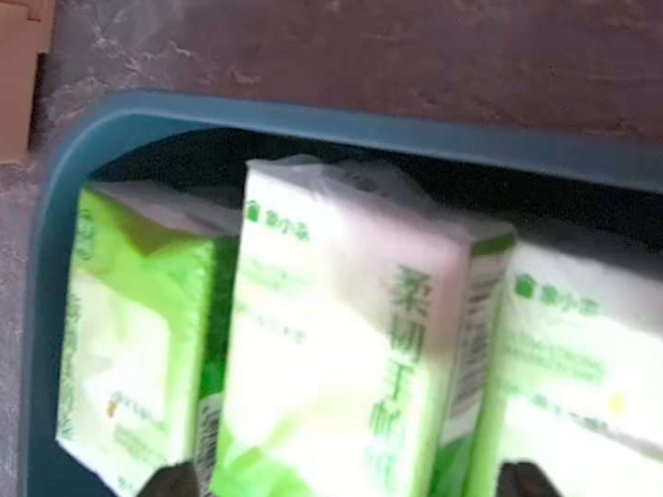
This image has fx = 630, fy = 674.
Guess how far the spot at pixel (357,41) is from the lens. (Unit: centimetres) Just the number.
18
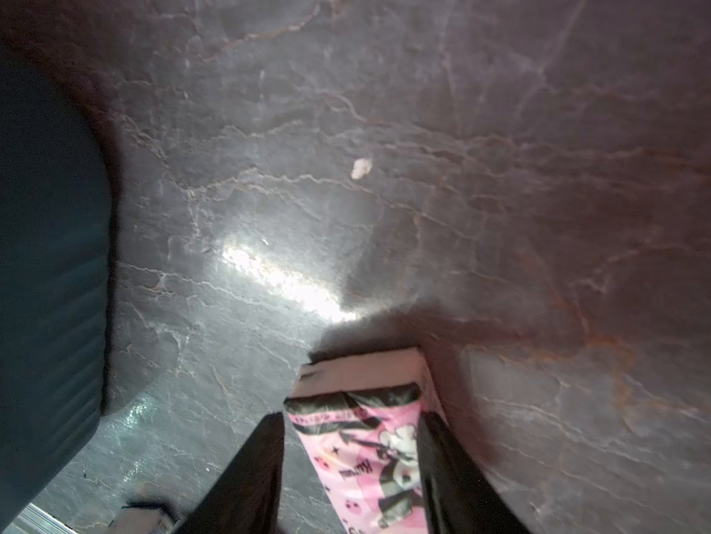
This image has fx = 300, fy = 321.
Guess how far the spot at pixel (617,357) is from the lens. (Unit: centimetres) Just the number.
10
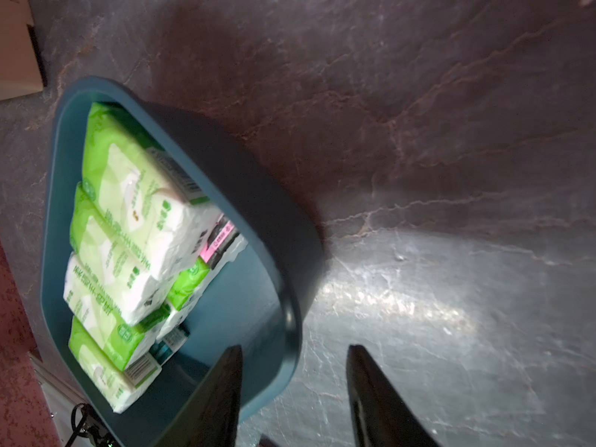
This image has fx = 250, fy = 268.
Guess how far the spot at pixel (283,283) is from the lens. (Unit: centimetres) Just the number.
9
